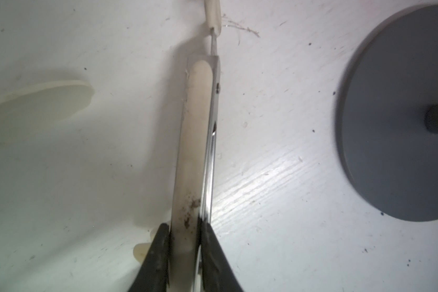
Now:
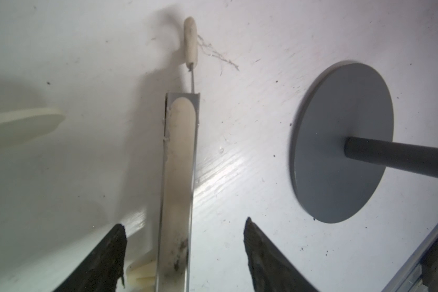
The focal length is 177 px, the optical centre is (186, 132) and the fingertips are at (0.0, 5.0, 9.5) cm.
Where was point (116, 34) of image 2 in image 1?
[137, 20]
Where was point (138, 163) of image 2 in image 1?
[161, 136]
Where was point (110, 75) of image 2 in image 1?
[132, 56]
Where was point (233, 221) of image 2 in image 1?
[264, 202]
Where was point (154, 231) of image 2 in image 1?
[171, 191]
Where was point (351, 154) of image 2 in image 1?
[436, 129]
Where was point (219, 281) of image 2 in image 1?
[251, 268]
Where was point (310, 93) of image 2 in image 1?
[361, 52]
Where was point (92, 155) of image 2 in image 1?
[120, 128]
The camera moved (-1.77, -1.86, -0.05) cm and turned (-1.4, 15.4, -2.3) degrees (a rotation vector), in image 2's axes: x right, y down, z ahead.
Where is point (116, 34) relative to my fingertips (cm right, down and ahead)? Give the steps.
Same point in image 1: (137, 20)
Lens distortion: small
With the camera's turn undone = (137, 20) rotated by (1.4, -15.4, 2.3) degrees = (84, -3)
Shift in y = -3 - 34 = -37 px
Pixels from centre = -3 - 132 = -135 px
Depth = (focal length * move down - pixels from centre * move ahead) / shift = (177 * (-1.86) - (-135) * (-0.05)) / (-37) = (-329.22 - 6.75) / (-37) = -335.97 / (-37) = 9.1 cm
Right of the camera ~ -3.6 cm
Down from the camera ~ -4.7 cm
Offset = (right, down, depth) - fingertips = (-3.6, -4.7, 9.1) - (0.0, 5.0, 9.5) = (-3.6, -9.7, -0.4) cm
Between the fingers? no
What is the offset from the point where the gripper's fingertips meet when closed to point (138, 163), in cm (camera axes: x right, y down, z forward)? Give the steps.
Same point in image 1: (161, 136)
Lens distortion: small
With the camera's turn undone = (161, 136) rotated by (1.4, -15.4, 2.3) degrees = (109, 130)
Shift in y = 130 - 163 = -33 px
Pixels from centre = 130 - 132 = -2 px
Depth = (focal length * move down - pixels from centre * move ahead) / shift = (177 * (-1.86) - (-2) * (-0.05)) / (-33) = (-329.22 - 0.1) / (-33) = -329.32 / (-33) = 10.0 cm
Right of the camera = (x - centre x) * depth / focal length = (138 - 186) * 10.0 / 177 = -2.7 cm
Down from the camera = (y - centre y) * depth / focal length = (163 - 132) * 10.0 / 177 = 1.8 cm
Offset = (right, down, depth) - fingertips = (-2.7, 1.8, 10.0) - (0.0, 5.0, 9.5) = (-2.7, -3.2, 0.5) cm
Between the fingers? no
